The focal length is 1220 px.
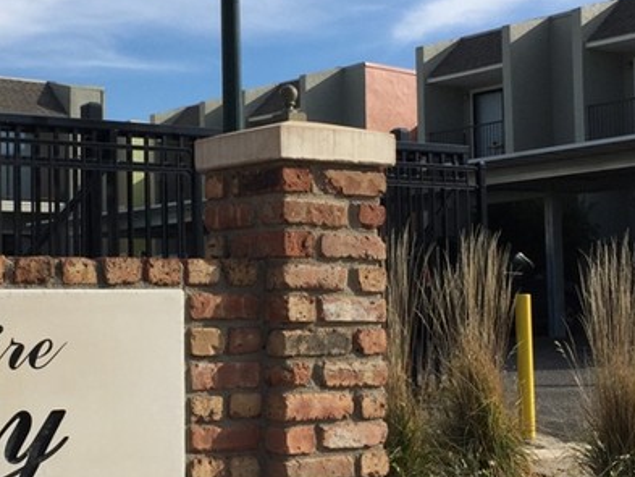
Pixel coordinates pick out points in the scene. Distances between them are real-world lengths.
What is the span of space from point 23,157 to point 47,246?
68.5 inches

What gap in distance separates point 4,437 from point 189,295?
27.0 inches

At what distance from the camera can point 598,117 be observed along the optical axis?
100ft

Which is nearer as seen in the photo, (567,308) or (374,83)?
(567,308)

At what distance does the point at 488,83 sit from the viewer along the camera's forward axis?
3339cm

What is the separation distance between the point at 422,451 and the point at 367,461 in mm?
2509

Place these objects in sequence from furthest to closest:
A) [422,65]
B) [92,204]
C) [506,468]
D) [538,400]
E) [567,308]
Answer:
[422,65], [567,308], [538,400], [92,204], [506,468]

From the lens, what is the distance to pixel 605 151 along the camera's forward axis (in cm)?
2265

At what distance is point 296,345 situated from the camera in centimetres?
363

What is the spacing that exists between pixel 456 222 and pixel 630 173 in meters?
15.5

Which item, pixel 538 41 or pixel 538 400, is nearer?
pixel 538 400

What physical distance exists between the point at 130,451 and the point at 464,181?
251 inches

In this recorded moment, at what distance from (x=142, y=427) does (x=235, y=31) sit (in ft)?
13.0

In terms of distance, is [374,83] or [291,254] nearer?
[291,254]

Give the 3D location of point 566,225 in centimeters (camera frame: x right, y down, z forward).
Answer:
(547, -29, 2811)

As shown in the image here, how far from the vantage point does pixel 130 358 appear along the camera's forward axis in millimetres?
3441

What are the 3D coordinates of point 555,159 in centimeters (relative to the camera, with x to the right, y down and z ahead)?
(441, -149, 2368)

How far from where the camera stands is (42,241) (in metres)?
9.70

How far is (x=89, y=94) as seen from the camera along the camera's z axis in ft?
101

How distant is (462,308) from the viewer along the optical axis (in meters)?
7.00

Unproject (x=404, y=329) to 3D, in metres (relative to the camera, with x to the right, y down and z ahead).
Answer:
(0.47, 0.50, 6.85)

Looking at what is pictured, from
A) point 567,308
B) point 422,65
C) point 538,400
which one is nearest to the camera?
point 538,400

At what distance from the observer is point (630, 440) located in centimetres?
632
